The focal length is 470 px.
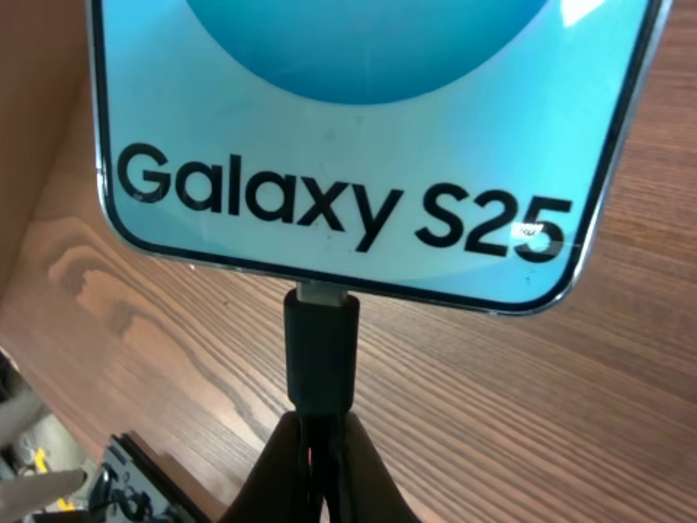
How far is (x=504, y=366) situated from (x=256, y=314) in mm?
230

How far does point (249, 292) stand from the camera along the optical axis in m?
0.458

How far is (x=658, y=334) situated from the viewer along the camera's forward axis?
29.0cm

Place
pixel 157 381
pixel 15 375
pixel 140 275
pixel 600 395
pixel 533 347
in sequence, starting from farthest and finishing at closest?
pixel 15 375 → pixel 140 275 → pixel 157 381 → pixel 533 347 → pixel 600 395

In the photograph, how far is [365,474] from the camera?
6.6 cm

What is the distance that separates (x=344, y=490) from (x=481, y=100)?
5.5 cm

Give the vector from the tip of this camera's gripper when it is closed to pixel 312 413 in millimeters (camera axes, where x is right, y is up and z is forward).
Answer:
(-1, 6, -6)

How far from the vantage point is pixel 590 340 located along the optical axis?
1.007ft

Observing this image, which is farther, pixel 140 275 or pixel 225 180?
pixel 140 275

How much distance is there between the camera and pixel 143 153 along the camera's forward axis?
6.7 centimetres

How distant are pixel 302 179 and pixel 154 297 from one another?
0.515 meters

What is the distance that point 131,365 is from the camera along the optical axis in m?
0.526

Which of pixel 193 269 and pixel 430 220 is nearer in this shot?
pixel 430 220

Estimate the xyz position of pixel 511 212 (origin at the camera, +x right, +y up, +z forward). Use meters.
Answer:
(0.022, 0.006, 0.064)

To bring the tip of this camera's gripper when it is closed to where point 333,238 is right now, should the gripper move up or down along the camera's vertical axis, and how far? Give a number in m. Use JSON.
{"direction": "up", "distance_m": 0.038}

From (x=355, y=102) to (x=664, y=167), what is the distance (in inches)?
12.50

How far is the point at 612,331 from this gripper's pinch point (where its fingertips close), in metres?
0.268

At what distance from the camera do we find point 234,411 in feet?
1.438

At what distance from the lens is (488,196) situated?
0.064m

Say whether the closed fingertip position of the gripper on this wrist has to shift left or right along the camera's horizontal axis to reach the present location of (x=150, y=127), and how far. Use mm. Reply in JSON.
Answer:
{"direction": "left", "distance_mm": 22}

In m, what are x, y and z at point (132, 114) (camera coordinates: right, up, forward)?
(-0.031, 0.021, 0.065)

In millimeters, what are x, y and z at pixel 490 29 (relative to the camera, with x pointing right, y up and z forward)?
(17, 28, 57)

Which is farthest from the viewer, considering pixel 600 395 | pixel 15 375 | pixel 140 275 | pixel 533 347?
pixel 15 375

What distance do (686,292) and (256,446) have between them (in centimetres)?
34.4

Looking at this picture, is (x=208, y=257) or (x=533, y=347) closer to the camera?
(x=208, y=257)

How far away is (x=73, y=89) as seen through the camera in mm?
718

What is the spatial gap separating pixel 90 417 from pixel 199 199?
59.2cm
